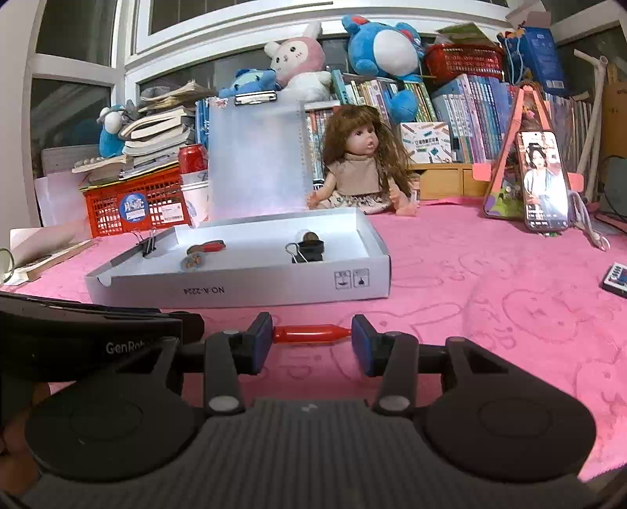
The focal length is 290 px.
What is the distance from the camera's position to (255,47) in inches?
29.48

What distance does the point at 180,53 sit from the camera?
2.481 ft

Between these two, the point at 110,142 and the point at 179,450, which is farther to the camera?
the point at 110,142

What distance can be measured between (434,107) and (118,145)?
2.841 ft

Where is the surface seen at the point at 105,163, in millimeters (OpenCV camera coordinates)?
(-530, -223, 598)

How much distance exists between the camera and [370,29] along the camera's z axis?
576 millimetres

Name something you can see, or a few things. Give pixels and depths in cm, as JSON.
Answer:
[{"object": "pink cloth", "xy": [490, 305], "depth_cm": 19.6}]

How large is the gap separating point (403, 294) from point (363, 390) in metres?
0.115

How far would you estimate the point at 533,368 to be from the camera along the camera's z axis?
4.82 inches

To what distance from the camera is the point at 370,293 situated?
0.228 metres

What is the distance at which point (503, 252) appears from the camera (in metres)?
0.296

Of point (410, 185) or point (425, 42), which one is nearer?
point (410, 185)

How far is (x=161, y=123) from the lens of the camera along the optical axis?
59.7 cm

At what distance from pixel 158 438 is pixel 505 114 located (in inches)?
33.58

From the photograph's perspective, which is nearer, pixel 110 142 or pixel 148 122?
pixel 148 122

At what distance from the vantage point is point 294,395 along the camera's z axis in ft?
0.461

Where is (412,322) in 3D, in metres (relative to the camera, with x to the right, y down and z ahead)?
(0.074, 0.052, 0.196)

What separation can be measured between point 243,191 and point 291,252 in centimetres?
29.4
